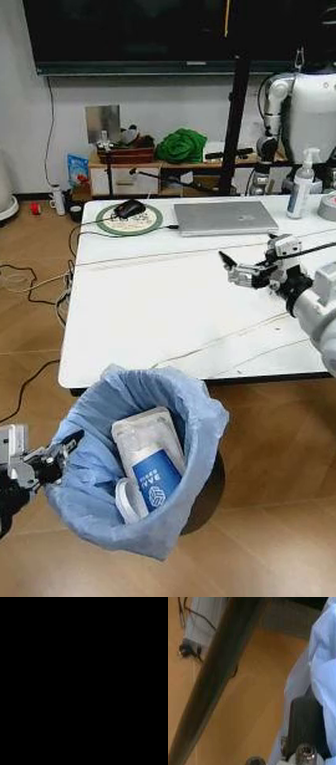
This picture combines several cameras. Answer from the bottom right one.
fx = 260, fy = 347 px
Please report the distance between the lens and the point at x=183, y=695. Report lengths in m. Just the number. 0.951
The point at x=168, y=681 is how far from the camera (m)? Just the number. 0.954
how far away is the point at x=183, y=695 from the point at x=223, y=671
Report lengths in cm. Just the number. 57.5
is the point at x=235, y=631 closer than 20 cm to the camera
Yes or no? No
